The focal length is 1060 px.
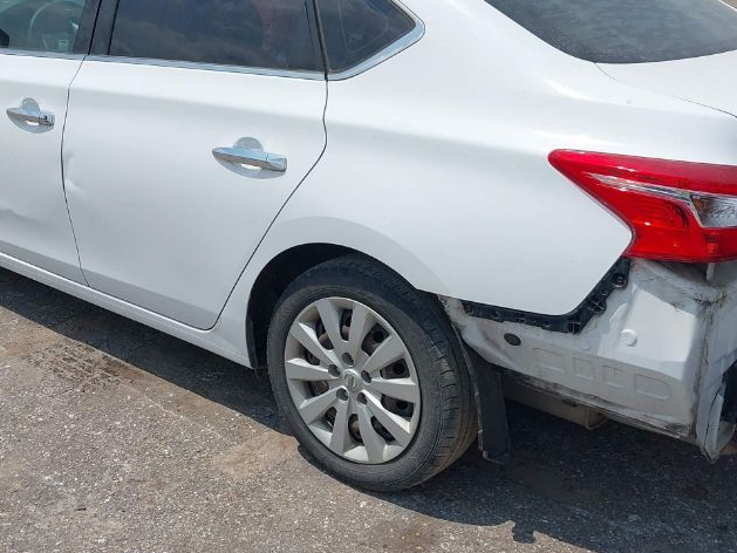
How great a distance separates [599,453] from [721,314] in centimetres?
112

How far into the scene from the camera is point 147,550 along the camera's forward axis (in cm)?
302

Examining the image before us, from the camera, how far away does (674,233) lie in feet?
8.13

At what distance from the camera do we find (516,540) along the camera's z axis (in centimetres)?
307

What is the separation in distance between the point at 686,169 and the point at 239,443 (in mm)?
1796

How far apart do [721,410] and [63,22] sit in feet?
8.67

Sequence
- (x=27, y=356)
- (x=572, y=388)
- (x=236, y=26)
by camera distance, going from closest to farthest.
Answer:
1. (x=572, y=388)
2. (x=236, y=26)
3. (x=27, y=356)

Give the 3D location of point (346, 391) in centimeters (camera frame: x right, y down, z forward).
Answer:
(-7, 35, 320)

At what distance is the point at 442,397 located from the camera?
2966 millimetres

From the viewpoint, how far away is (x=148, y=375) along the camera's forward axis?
4.05 meters

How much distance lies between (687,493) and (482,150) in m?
1.36

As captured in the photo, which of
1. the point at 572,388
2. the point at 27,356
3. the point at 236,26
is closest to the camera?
the point at 572,388

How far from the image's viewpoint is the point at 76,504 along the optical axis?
323cm

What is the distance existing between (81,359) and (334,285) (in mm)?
1537

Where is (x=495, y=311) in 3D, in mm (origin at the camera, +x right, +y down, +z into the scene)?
(329, 90, 2767)

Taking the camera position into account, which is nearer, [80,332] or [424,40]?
[424,40]

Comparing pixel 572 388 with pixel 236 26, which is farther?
pixel 236 26

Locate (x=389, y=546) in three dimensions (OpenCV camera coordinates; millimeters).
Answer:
(60, 774, 3041)

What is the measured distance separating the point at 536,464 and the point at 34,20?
2.45 metres

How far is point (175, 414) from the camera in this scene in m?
3.76

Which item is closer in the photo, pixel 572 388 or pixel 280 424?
pixel 572 388

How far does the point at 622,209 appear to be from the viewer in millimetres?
2517

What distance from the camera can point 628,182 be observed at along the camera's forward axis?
252cm
